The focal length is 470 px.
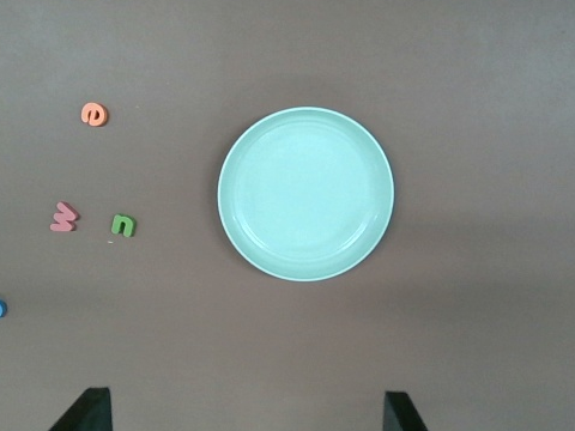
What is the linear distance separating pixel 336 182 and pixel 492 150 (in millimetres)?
187

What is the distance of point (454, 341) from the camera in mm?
590

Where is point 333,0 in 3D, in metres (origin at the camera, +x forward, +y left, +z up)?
(0.506, -0.049, 0.231)

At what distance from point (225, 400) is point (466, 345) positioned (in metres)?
0.322

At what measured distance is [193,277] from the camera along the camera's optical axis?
1.857ft

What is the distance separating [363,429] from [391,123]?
0.401m

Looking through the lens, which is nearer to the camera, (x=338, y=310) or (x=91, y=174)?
(x=91, y=174)

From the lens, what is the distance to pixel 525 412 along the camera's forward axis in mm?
612

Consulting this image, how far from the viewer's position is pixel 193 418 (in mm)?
606

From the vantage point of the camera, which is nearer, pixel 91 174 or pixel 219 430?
pixel 91 174

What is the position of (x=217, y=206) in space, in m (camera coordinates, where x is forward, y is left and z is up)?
(0.549, 0.083, 0.010)

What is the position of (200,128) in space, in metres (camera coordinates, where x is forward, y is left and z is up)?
(0.530, 0.099, 0.098)

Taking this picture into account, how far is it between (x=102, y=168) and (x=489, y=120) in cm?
44.9

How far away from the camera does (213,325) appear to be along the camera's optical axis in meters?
0.580

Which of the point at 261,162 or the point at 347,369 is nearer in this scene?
the point at 261,162

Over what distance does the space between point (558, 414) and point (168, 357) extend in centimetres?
52.7

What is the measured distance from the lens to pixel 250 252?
0.543 m

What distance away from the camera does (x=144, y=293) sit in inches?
22.40

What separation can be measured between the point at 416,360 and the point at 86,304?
42.5 centimetres

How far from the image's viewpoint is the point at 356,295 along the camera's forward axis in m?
0.574

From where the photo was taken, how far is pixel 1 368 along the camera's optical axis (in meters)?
0.586
